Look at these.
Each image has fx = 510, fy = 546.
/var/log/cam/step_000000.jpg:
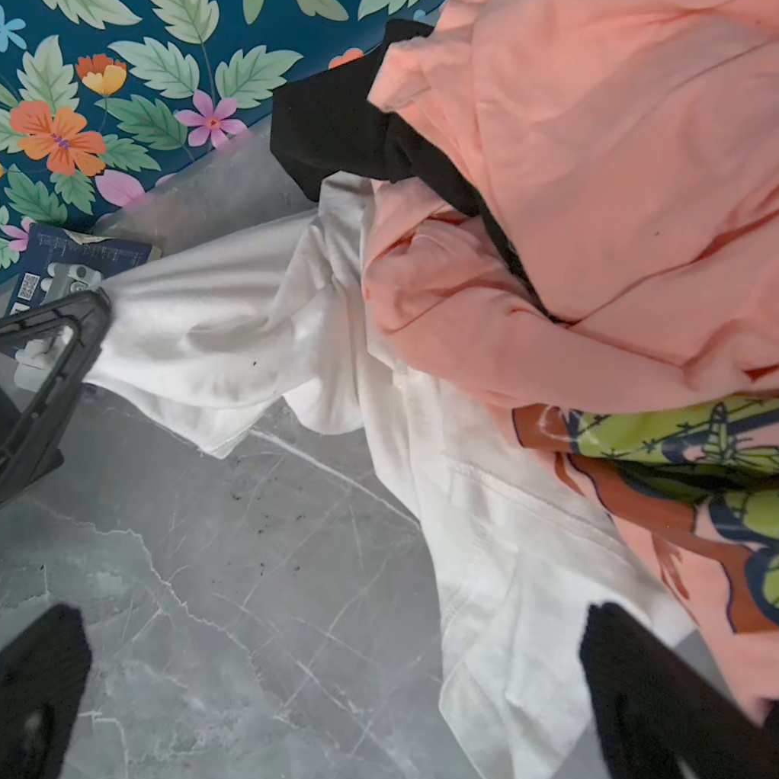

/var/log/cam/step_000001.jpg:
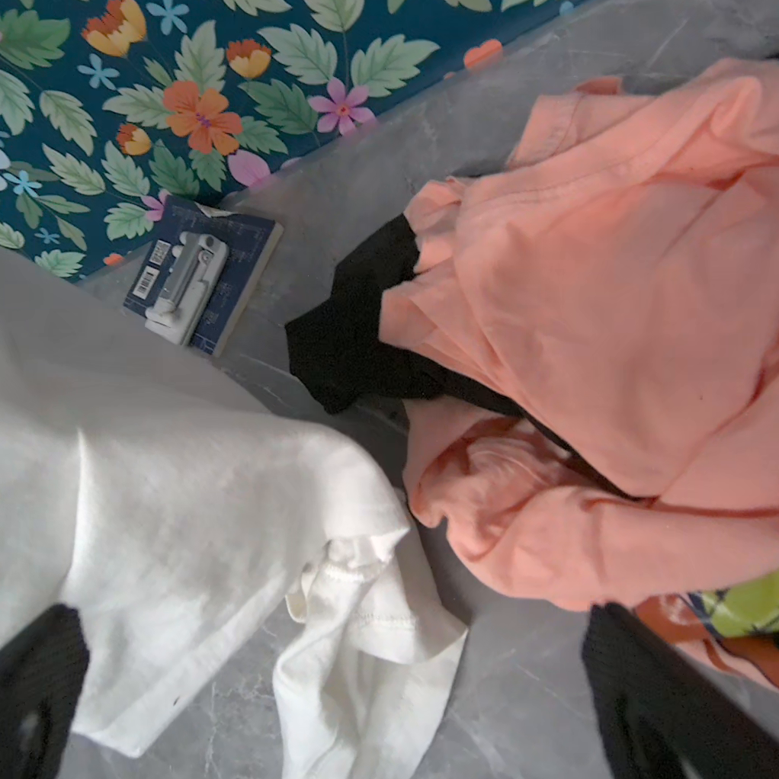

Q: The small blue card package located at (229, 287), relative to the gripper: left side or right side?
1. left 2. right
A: 1
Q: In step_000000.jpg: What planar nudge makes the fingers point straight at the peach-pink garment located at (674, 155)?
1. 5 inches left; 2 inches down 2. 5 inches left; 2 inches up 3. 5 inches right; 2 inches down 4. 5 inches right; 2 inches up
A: 4
